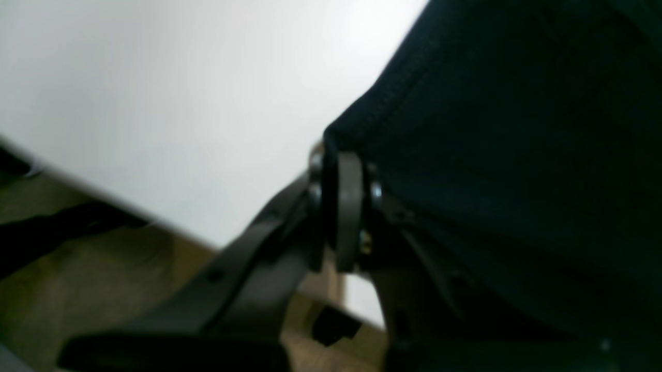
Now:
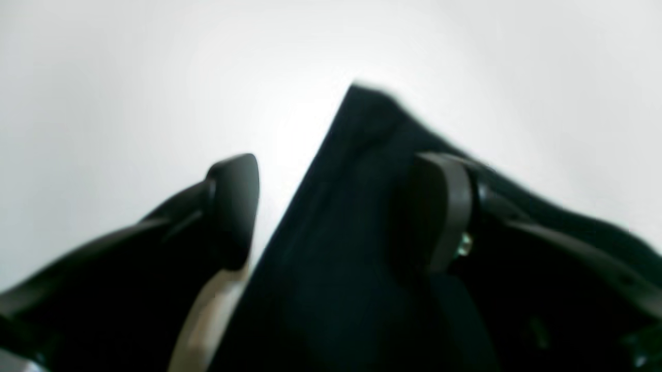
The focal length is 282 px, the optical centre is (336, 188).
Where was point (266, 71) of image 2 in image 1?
out of view
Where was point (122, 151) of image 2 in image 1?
out of view
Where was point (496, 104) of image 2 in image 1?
out of view
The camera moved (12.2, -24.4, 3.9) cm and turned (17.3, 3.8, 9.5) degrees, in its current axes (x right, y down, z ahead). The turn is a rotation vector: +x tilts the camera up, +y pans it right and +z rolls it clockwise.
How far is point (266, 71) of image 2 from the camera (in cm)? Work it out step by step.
In image 1: out of view, so can't triangulate
Depth by eye ≈ 15.4 cm
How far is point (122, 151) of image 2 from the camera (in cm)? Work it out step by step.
In image 1: out of view, so can't triangulate
Depth by eye ≈ 13.7 cm
